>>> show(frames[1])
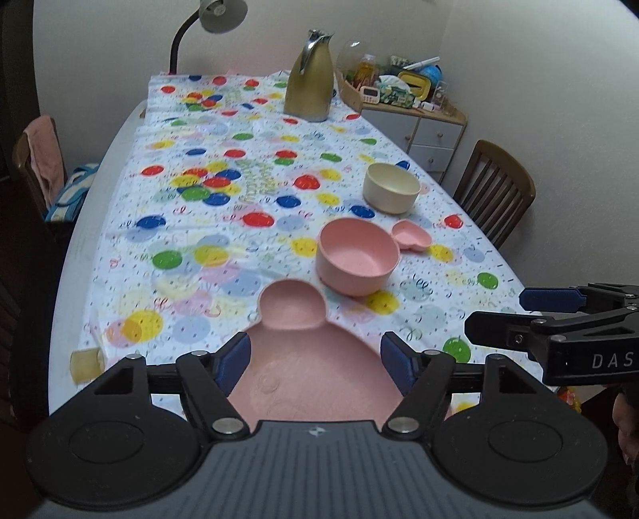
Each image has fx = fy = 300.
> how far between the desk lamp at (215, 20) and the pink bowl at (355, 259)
roughly 77 cm
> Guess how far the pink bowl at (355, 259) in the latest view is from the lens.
roughly 44 cm
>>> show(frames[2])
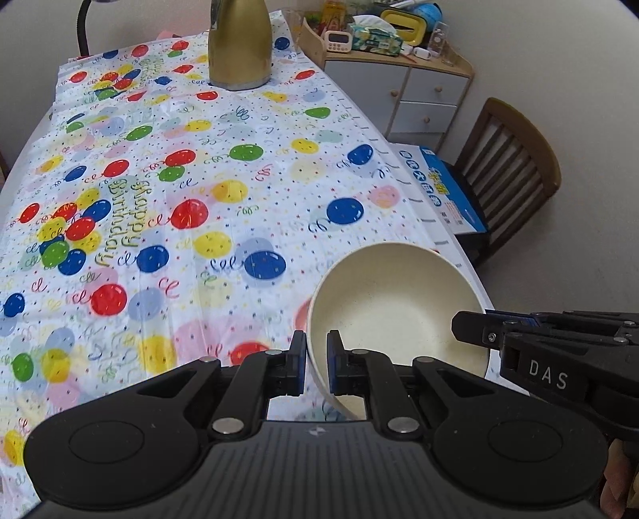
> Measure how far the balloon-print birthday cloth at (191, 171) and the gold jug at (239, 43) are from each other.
roughly 31 cm
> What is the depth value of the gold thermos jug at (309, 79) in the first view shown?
roughly 72 cm
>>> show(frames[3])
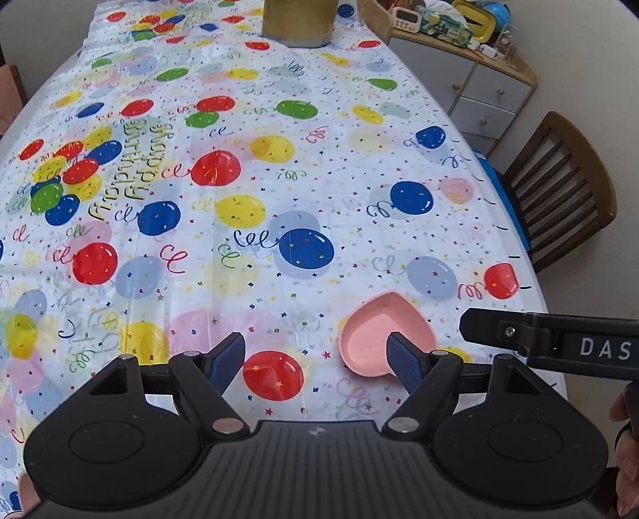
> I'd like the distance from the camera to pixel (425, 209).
roughly 29 cm
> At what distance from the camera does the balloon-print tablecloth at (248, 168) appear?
roughly 28 cm
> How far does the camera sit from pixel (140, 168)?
roughly 26 cm
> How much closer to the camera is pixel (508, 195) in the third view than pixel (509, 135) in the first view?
15 cm
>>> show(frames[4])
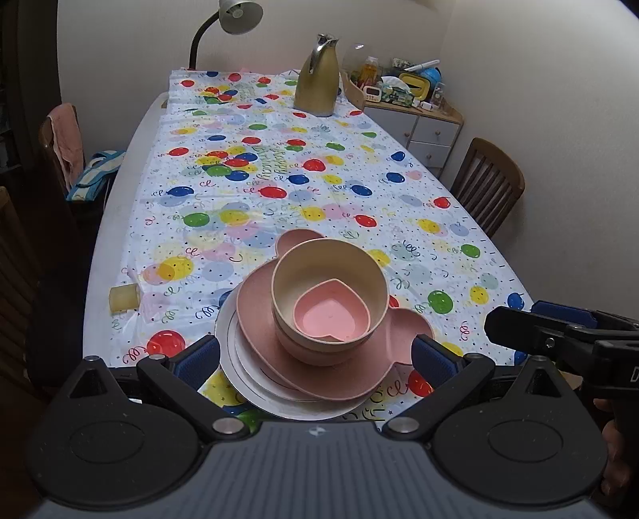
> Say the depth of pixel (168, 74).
roughly 94 cm
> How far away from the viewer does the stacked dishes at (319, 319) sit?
roughly 30 cm
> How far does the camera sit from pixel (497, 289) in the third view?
roughly 26 cm
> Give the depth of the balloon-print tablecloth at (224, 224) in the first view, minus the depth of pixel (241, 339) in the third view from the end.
17 cm
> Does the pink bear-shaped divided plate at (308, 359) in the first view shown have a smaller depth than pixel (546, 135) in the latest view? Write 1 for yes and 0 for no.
1
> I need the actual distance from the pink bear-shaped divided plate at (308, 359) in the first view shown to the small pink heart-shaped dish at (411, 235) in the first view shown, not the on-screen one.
roughly 31 cm
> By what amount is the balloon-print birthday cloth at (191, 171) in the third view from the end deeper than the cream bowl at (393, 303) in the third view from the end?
roughly 20 cm
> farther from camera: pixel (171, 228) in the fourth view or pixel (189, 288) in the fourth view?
pixel (171, 228) in the fourth view
